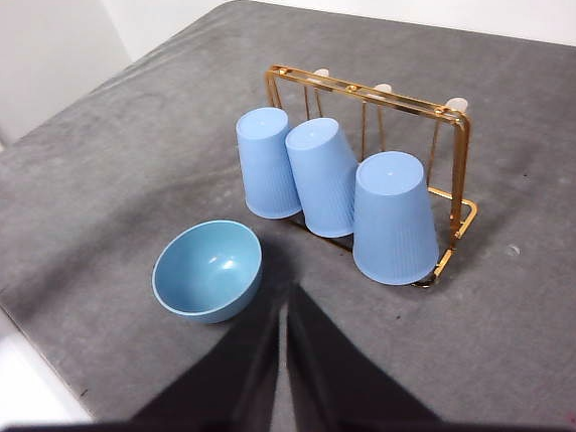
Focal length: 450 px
**Question:** Someone directly in front of the camera, looking back at it, wants to face the cup. Should they turn right or left?
**Answer:** left

**Question:** As the camera sees it, are both 'the gripper isn't right of the cup' and 'the cup isn't left of the gripper' true?
**Answer:** yes

